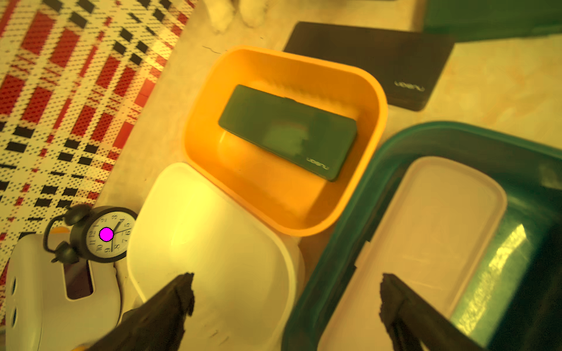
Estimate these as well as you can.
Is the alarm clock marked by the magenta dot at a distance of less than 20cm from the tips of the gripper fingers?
no
